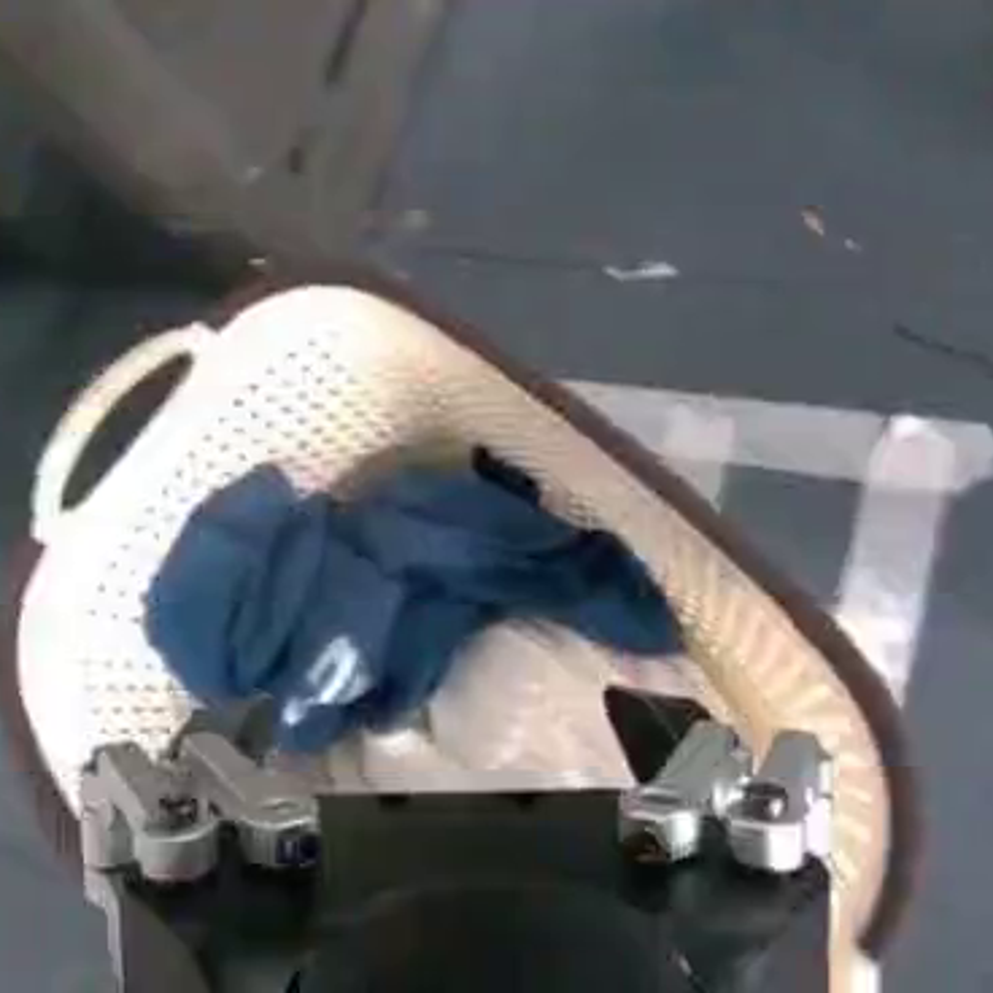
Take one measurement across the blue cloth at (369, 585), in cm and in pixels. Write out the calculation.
Actual size: about 22.6 cm
Edges: (154, 645), (576, 529)
Apparent size = sqrt((576 - 154)^2 + (645 - 529)^2) = 438 px
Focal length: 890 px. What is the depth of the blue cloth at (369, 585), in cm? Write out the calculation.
Depth = focal length * actual size / apparent size = 890 * 22.6 / 438 = 45.9 cm
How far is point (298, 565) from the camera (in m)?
0.48
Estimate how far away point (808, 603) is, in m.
0.32
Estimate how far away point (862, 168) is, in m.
0.48
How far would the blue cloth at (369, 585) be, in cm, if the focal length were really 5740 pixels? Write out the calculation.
Depth = focal length * actual size / apparent size = 5740 * 22.6 / 438 = 296.2 cm
